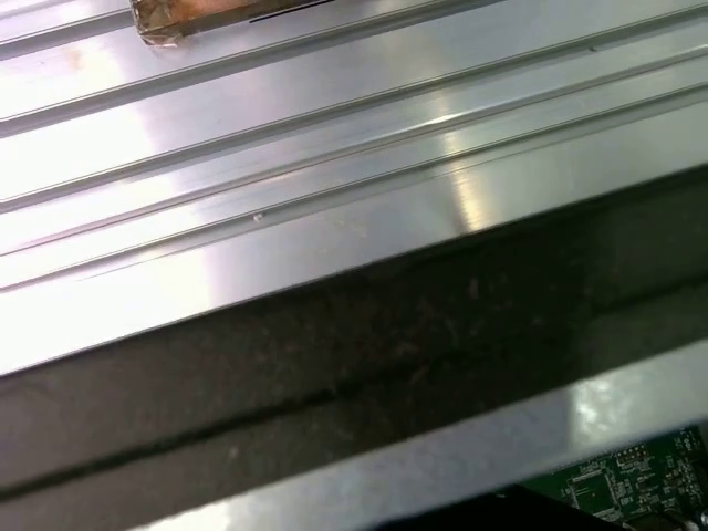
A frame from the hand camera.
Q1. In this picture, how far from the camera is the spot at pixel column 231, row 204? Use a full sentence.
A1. The spot at pixel column 231, row 204 lies at roughly 0.211 meters from the camera.

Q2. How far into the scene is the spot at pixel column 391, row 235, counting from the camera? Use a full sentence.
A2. Measured from the camera, the spot at pixel column 391, row 235 is 0.211 meters away.

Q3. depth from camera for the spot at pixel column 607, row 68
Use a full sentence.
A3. The camera sees the spot at pixel column 607, row 68 at a depth of 0.218 meters.

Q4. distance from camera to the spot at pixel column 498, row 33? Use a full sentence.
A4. From where the picture was taken, the spot at pixel column 498, row 33 is about 0.218 meters away.

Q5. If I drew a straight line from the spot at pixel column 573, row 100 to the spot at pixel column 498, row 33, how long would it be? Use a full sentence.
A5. A string stretched from the spot at pixel column 573, row 100 to the spot at pixel column 498, row 33 would measure 0.050 meters.

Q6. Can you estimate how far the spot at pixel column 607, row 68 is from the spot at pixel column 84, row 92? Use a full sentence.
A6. Between the spot at pixel column 84, row 92 and the spot at pixel column 607, row 68, the distance is 0.261 meters.

